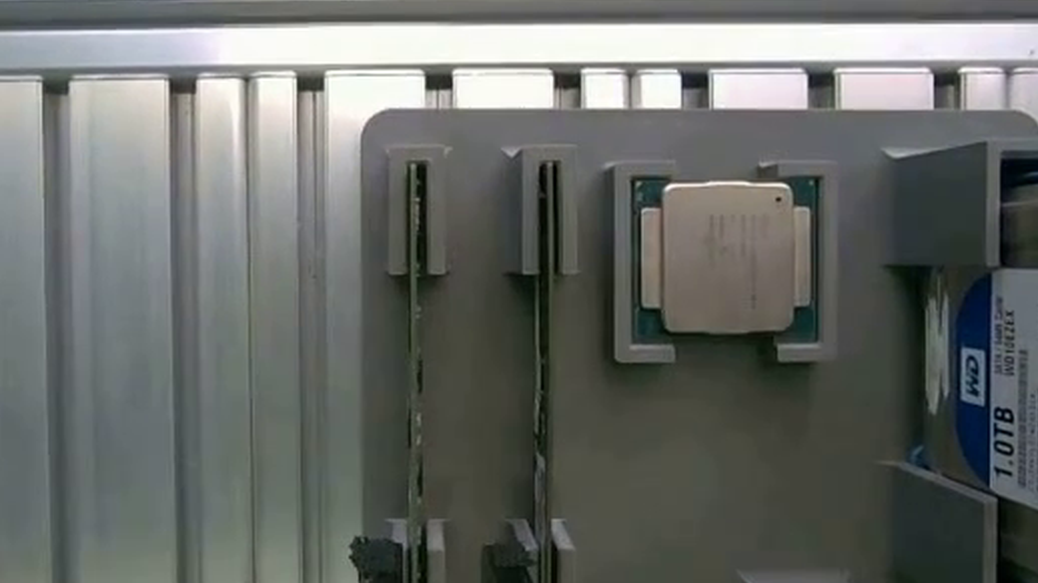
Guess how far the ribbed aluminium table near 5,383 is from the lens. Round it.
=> around 0.24 metres
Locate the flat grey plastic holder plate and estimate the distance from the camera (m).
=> 706,485, 0.24 metres
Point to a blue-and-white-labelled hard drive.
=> 994,403
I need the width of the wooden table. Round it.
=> I can't see the wooden table here.
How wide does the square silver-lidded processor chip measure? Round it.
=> around 0.04 metres
